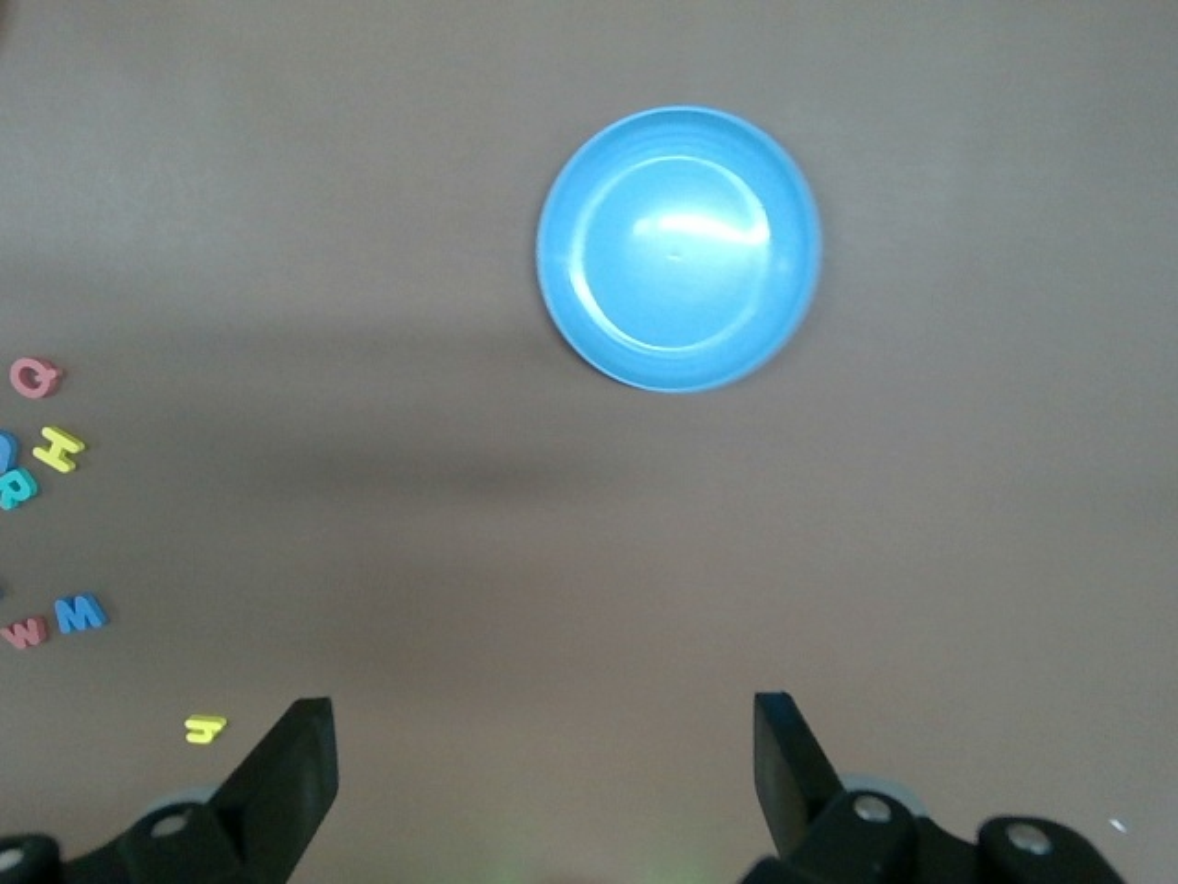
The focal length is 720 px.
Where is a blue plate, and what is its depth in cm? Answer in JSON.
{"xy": [681, 238], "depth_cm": 51.9}
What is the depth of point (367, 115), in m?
0.517
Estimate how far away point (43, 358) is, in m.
0.579
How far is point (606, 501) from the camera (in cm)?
57.9
